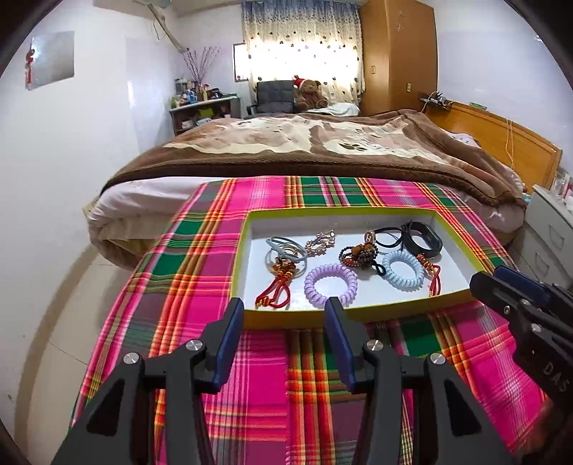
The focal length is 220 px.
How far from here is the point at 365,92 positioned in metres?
1.930

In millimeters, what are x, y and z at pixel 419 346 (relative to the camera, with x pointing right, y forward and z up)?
(123, 157, -91)

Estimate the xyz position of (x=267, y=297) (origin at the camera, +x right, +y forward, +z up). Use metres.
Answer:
(-0.013, 0.181, -0.043)

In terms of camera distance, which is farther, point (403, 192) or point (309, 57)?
point (309, 57)

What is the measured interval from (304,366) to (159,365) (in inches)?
4.74

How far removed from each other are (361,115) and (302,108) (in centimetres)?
72.7

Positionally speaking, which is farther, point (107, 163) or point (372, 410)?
point (107, 163)

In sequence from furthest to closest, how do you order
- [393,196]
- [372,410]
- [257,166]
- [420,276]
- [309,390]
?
[257,166]
[393,196]
[420,276]
[309,390]
[372,410]

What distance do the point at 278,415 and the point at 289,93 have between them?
2607 millimetres

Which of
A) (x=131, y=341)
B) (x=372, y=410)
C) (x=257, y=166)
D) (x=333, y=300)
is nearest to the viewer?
(x=372, y=410)

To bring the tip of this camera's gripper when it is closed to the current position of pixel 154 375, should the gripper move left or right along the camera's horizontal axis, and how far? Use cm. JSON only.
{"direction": "left", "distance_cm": 4.9}

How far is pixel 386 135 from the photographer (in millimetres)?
1132

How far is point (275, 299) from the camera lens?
7.81 inches

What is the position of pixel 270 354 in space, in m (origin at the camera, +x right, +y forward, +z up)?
(-0.011, 0.166, -0.089)

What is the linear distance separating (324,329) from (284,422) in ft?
0.291

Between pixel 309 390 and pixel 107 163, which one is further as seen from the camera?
pixel 107 163

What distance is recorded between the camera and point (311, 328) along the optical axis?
18.3cm

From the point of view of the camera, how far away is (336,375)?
14.9 cm

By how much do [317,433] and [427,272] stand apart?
0.690 ft

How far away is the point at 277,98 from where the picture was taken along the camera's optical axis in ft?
6.713

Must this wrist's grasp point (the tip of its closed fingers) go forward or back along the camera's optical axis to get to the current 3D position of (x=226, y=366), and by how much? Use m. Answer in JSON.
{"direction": "back", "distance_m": 0.052}

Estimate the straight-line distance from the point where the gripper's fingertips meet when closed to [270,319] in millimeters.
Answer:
46

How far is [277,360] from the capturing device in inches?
6.34

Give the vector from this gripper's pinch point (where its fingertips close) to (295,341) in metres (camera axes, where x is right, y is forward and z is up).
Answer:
(0.011, 0.044, -0.045)

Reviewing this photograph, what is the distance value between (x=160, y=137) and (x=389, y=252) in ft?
7.598

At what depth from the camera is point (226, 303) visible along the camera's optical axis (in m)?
0.205

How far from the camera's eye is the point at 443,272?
0.722ft
